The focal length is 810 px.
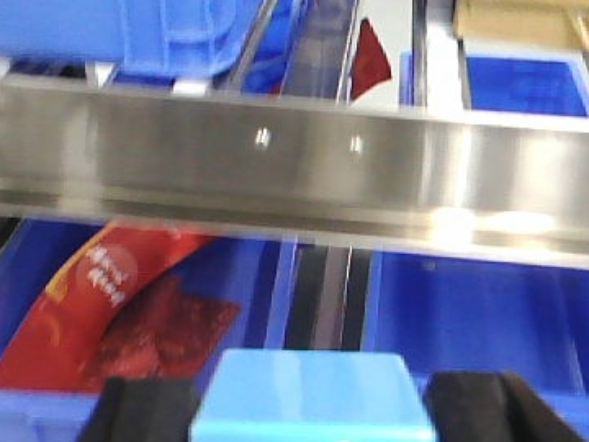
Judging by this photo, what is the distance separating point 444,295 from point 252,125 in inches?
27.94

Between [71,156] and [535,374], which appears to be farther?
[535,374]

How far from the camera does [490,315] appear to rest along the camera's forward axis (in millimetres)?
1100

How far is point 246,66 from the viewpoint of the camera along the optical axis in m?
0.58

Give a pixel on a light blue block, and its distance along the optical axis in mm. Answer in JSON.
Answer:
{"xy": [308, 414], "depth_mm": 97}

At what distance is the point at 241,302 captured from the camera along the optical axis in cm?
112.4

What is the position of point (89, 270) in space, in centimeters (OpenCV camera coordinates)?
(-26.1, 6.4, 104.9)

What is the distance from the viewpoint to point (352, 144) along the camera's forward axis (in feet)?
1.59

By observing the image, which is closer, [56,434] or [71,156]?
[71,156]

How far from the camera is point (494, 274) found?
3.810ft

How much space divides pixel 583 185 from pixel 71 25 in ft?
1.08

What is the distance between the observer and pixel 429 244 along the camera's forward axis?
503 mm

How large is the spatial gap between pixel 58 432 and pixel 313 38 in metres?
0.48

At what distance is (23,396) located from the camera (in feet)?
2.65

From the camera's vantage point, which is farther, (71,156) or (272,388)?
(71,156)

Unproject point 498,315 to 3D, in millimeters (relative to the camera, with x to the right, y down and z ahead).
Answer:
(272, 126, 1098)

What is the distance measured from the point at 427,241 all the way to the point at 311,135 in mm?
98

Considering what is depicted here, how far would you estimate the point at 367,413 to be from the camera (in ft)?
0.32
